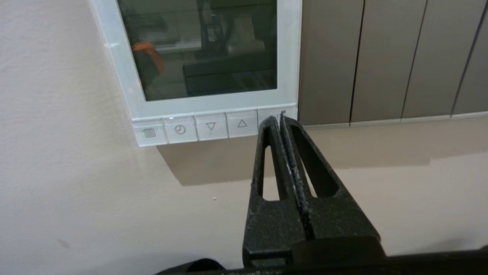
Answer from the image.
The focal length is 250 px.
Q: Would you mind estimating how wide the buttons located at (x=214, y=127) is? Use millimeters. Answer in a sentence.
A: A grasp on the buttons located at (x=214, y=127) requires a jaw opening of about 15 mm.
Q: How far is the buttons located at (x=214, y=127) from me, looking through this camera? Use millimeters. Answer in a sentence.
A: In camera coordinates, the buttons located at (x=214, y=127) has a depth of 124 mm.
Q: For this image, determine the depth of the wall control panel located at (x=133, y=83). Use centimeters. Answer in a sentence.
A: Measured from the camera, the wall control panel located at (x=133, y=83) is 11 cm away.
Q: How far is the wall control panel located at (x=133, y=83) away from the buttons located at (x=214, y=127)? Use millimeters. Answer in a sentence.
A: The Euclidean distance from the wall control panel located at (x=133, y=83) to the buttons located at (x=214, y=127) measures 42 mm.
